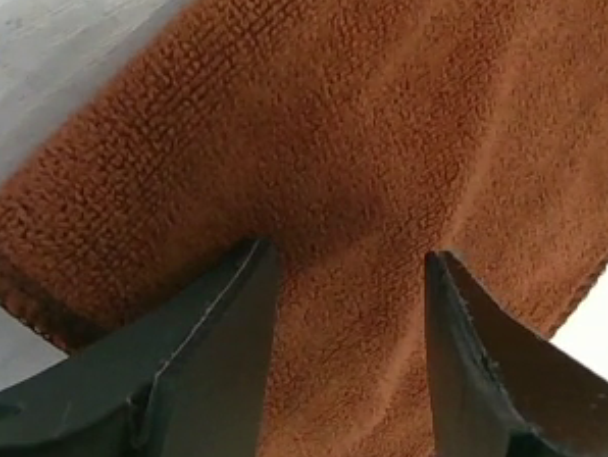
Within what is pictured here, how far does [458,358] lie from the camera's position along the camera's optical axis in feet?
0.304

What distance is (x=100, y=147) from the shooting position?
0.121 meters

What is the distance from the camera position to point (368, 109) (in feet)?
0.473

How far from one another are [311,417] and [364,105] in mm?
73

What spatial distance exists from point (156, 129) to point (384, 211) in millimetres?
54

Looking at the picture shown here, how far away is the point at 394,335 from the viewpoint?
17.8 cm

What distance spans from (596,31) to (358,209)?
0.226 feet

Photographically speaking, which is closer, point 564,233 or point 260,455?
point 260,455

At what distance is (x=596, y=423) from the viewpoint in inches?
2.72

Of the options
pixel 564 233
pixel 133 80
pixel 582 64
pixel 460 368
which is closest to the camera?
pixel 460 368

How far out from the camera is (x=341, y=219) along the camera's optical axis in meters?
0.155

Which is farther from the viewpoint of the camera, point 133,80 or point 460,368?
point 133,80

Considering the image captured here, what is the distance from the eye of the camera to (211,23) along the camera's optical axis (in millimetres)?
121

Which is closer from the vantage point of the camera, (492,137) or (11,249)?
(11,249)

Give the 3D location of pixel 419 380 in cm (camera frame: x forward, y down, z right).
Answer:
(19.9, 3.7, 2.9)

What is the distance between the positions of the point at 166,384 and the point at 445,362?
0.038 metres

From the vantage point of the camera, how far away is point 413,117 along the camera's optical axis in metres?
0.152

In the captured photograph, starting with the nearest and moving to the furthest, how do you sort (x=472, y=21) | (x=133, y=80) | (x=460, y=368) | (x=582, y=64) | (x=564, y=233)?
(x=460, y=368), (x=133, y=80), (x=472, y=21), (x=582, y=64), (x=564, y=233)

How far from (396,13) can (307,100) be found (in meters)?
0.022

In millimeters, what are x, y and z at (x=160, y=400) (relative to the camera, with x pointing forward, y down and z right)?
(81, 17, -14)

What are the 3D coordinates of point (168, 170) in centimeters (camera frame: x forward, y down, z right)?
(12.9, -0.9, -2.1)

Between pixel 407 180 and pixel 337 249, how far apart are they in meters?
0.019

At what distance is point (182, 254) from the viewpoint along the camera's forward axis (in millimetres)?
139
